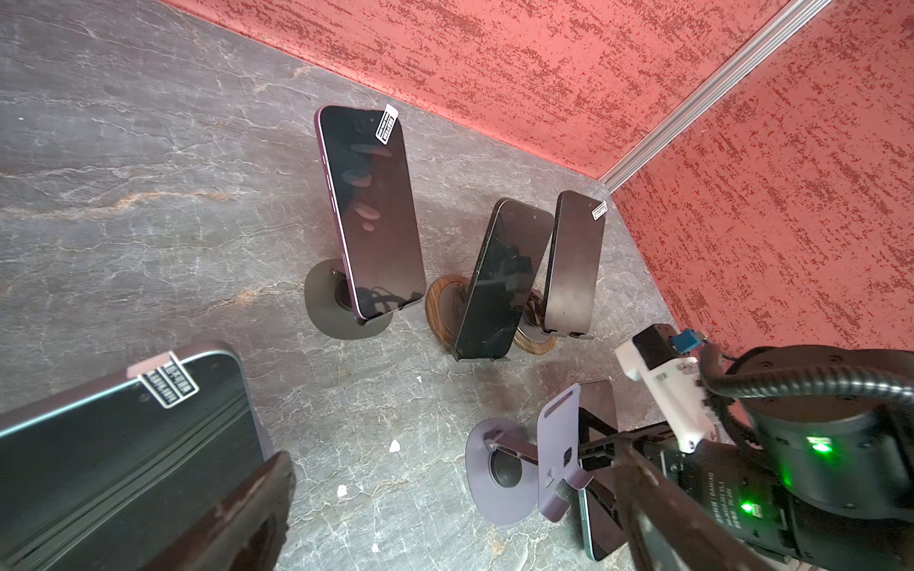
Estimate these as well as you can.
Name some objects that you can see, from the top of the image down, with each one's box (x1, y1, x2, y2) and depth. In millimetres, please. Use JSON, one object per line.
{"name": "smartphone", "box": [315, 106, 426, 322], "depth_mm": 242}
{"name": "smartphone", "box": [542, 191, 605, 337], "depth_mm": 359}
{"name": "smartphone", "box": [452, 198, 554, 360], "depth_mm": 292}
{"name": "gray phone stand", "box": [304, 258, 393, 340], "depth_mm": 300}
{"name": "brown wooden phone stand", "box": [425, 275, 469, 351], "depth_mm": 354}
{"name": "brown wooden phone stand", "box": [514, 289, 557, 355], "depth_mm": 394}
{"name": "smartphone", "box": [0, 341, 272, 570], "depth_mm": 105}
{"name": "smartphone", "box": [577, 399, 626, 561], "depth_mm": 297}

